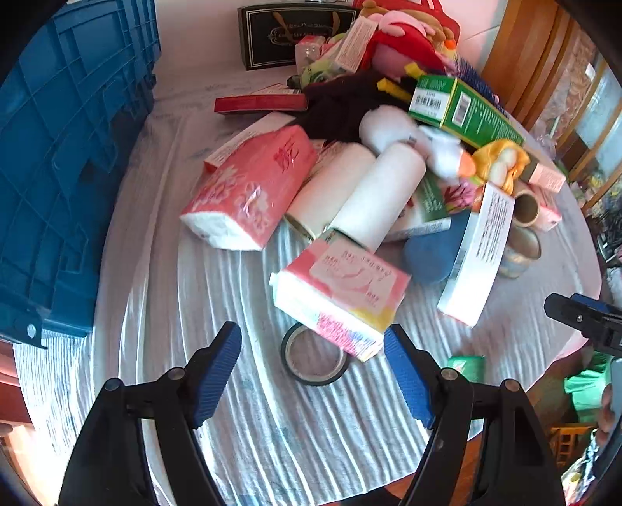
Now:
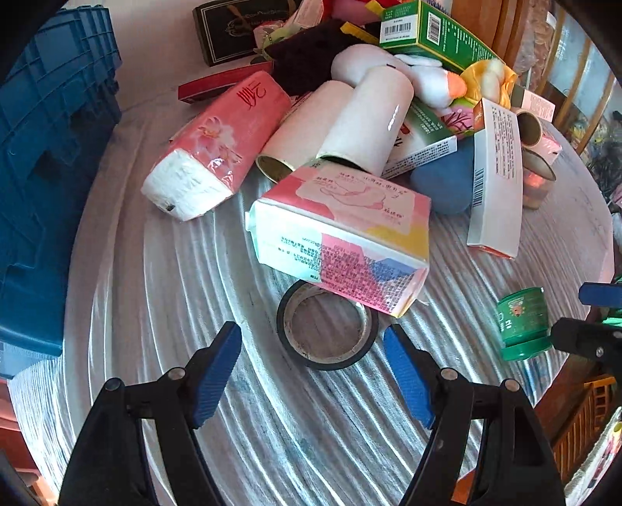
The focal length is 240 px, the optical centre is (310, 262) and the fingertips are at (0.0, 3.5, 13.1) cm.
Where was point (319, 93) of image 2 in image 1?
[344, 159]
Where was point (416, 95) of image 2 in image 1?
[428, 169]
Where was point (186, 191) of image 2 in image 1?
[222, 234]
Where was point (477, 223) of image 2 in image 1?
[447, 295]
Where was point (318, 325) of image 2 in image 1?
[309, 352]
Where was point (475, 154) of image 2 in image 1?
[465, 234]
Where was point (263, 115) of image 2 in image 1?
[293, 176]
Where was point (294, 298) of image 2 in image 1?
[295, 332]
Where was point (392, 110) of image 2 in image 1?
[400, 192]
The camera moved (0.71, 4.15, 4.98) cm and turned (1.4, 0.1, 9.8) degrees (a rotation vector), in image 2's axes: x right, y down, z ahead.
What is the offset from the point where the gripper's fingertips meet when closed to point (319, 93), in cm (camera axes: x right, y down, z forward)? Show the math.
In image 1: (344, 159)
Lens distortion: too large to triangulate
Estimated depth: about 16.1 cm
Right of the camera: about 0.7 cm
Down from the camera: about -13.8 cm
From the fingertips = (right, down, depth) - fingertips = (0.7, -13.8, 16.1) - (0.0, 3.5, 13.1) = (0.7, -17.3, 3.0) cm
If I closed now, would that point be between the fingertips? no
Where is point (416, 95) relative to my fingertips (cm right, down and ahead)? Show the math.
In image 1: (428, 169)
Lens distortion: too large to triangulate
Estimated depth: about 16.5 cm
Right of the camera: about 9.7 cm
Down from the camera: about -15.4 cm
From the fingertips = (right, down, depth) - fingertips = (9.7, -15.4, 16.5) - (0.0, 3.5, 13.1) = (9.7, -18.9, 3.4) cm
If I closed now, would that point be between the fingertips? no
